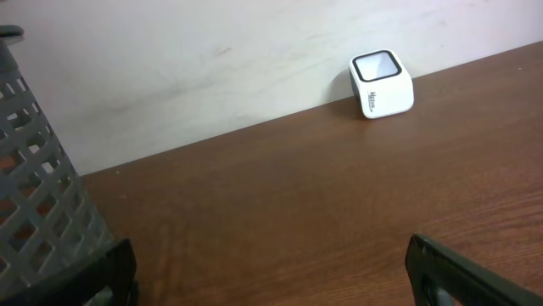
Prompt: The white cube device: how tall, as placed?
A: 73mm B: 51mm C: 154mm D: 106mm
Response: A

